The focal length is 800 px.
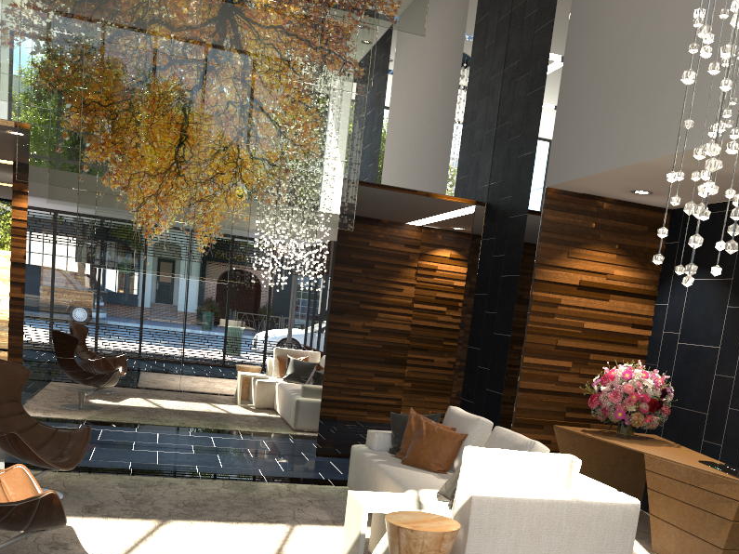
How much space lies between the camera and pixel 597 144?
6.57m

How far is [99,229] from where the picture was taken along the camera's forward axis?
6.87 m

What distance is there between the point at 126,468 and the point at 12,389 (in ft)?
4.50

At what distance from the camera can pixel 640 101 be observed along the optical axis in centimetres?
605

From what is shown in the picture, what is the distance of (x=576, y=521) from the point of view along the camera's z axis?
13.7 feet

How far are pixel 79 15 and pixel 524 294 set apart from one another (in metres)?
4.23

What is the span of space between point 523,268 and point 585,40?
1.90 m

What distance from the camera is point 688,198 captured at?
276 inches

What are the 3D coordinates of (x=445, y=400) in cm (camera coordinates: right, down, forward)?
(111, 177, 1163)

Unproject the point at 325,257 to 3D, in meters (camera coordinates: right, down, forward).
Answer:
(-0.43, -0.17, 8.25)

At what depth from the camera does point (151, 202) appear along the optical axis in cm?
697

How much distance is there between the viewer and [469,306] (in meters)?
8.73

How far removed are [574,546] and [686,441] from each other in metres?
3.08

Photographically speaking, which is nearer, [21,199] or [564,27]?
[564,27]

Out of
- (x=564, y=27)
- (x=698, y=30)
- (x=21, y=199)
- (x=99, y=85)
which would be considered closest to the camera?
(x=698, y=30)

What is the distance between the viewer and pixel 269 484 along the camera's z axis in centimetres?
663

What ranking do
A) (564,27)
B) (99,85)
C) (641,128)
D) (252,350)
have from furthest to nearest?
(252,350), (564,27), (99,85), (641,128)

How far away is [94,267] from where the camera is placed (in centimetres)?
773

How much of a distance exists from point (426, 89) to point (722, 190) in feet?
10.5

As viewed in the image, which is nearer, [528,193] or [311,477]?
[311,477]

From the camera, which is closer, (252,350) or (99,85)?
(99,85)

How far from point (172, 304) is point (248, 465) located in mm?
1709

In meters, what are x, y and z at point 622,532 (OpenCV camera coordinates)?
(1.41, 1.40, 4.24)
